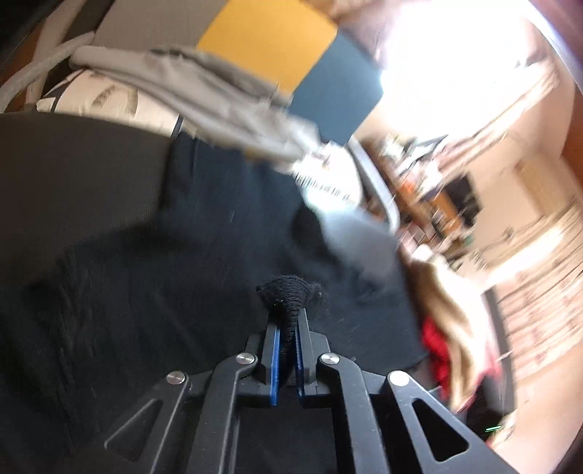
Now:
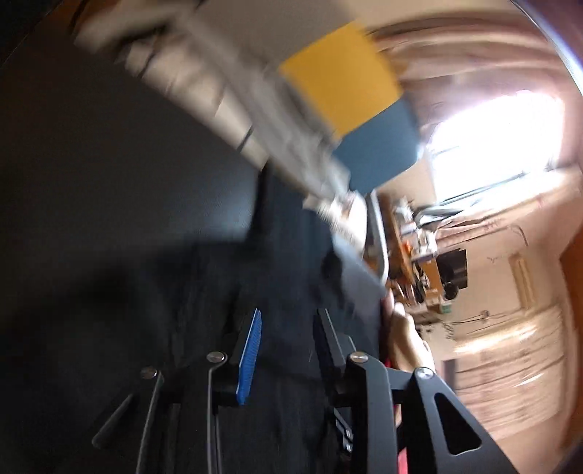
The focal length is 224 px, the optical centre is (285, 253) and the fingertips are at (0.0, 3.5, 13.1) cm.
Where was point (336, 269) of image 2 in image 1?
[311, 230]
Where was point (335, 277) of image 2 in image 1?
[316, 241]
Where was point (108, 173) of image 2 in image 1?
out of view
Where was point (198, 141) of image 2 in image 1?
[83, 134]
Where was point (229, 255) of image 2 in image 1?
[115, 251]
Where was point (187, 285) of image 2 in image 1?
[61, 315]
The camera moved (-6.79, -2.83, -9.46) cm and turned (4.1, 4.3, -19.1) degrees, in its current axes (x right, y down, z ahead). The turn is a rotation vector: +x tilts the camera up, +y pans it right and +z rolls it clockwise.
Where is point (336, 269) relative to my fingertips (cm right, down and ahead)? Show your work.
Same point in image 1: (311, 230)
Lens distortion: small
Corrected for the turn = (311, 230) rotated by (-4.1, -4.3, 19.1) degrees = (298, 253)
Disparity in x = 298 - 336 = -38 px
Pixels from centre = 298 - 285 = 13 px
Depth = (focal length * move right - pixels from centre * move ahead) / disparity = (224 * (-6.79) - 13 * (-9.46)) / (-38) = (-1520.96 - (-122.98)) / (-38) = -1397.98 / (-38) = 36.8 cm
Right of the camera = (x - centre x) * depth / focal length = (336 - 285) * 36.8 / 224 = 8.4 cm
Down from the camera = (y - centre y) * depth / focal length = (269 - 253) * 36.8 / 224 = 2.6 cm
Offset = (right, down, depth) - fingertips = (8.4, 2.6, 36.8) - (0.0, 3.5, 13.1) = (8.4, -0.9, 23.7) cm
Would the fingertips close on that exact spot? no
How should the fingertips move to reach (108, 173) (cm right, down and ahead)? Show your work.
Same point in image 1: out of view, so can't triangulate
Depth by eye ≈ 13.1 cm
Right of the camera ≈ -14.5 cm
Down from the camera ≈ -6.5 cm
Offset = (right, down, depth) - fingertips = (-14.5, -6.5, 13.1) - (0.0, 3.5, 13.1) = (-14.5, -10.0, 0.0) cm
Would the fingertips close on that exact spot? no
